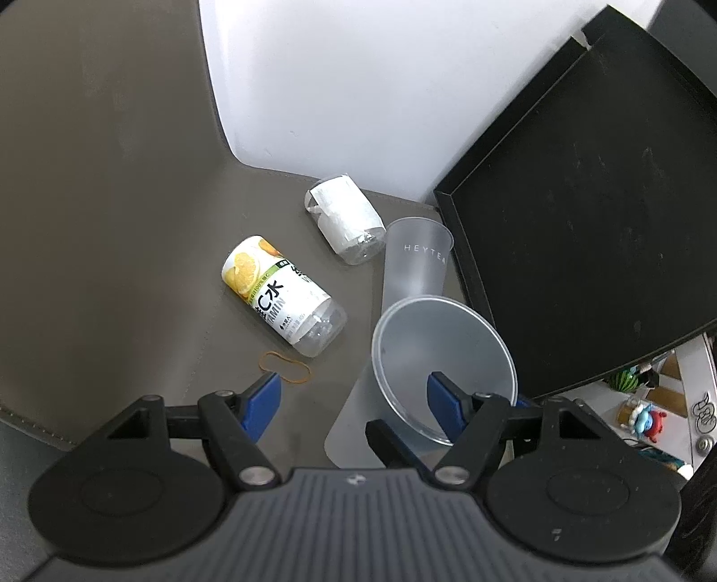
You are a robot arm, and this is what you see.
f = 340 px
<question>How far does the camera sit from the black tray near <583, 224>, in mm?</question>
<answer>That's 325 mm.</answer>
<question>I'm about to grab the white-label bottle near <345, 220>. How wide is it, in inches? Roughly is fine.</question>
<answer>I'd estimate 3 in.</answer>
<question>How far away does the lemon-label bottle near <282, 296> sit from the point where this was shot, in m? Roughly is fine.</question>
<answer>About 0.31 m.</answer>
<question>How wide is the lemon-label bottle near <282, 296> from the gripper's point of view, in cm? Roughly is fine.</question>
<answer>Approximately 6 cm.</answer>
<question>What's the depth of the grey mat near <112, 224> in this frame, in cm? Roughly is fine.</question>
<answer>It's about 21 cm away.</answer>
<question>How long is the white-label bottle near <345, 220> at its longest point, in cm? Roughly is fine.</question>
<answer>I make the white-label bottle near <345, 220> about 11 cm.</answer>
